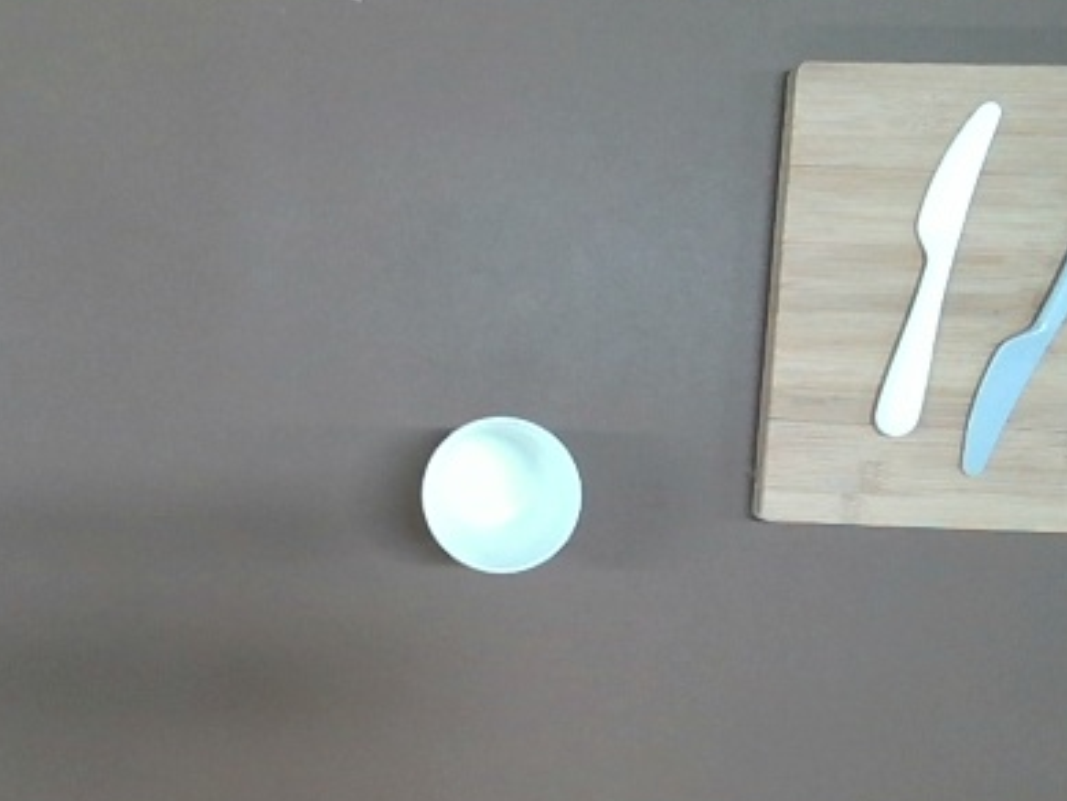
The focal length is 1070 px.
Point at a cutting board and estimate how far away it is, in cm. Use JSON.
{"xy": [1032, 448], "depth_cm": 56.6}
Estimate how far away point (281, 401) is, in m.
0.594
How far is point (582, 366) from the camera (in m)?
0.584
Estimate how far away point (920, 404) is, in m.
0.563
